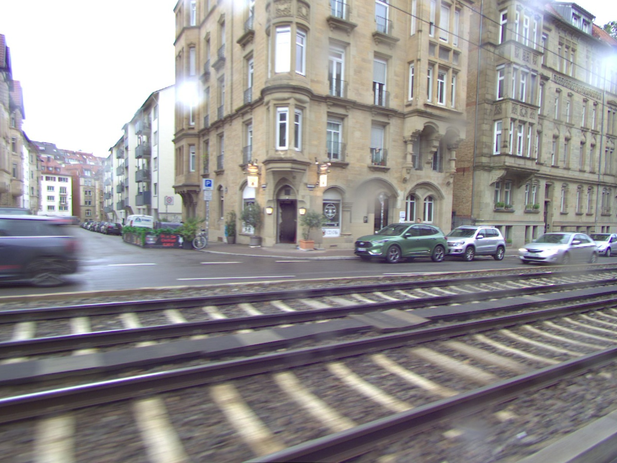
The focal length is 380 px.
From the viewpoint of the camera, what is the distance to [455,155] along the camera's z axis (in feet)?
91.4

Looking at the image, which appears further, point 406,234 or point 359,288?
point 406,234

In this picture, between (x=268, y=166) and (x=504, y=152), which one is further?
(x=504, y=152)

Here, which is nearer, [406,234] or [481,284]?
[481,284]

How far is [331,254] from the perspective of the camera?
16.7 metres

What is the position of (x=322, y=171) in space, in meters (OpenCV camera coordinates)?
(0.68, -2.91, 19.13)

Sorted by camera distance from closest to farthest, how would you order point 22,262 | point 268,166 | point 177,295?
point 177,295 < point 22,262 < point 268,166

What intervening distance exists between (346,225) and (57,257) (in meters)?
14.8

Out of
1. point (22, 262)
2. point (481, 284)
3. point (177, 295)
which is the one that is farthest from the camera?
point (481, 284)

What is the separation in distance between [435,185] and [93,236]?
2066 cm

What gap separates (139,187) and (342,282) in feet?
156

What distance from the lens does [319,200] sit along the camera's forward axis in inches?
755

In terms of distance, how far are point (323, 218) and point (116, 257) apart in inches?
447

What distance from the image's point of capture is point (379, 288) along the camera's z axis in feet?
29.0

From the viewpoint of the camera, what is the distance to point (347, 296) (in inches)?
306

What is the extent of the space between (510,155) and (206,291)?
25722 millimetres

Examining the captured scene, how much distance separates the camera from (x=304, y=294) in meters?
7.70

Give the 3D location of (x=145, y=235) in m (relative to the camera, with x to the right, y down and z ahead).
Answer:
(-8.31, 0.18, 18.99)

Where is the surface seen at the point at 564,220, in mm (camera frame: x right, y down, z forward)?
(21721, -867, 33354)

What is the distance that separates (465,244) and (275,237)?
916 cm

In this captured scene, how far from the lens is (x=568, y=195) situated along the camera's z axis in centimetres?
3377

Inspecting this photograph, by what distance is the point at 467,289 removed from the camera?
8.35 m

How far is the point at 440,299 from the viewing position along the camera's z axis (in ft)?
25.6
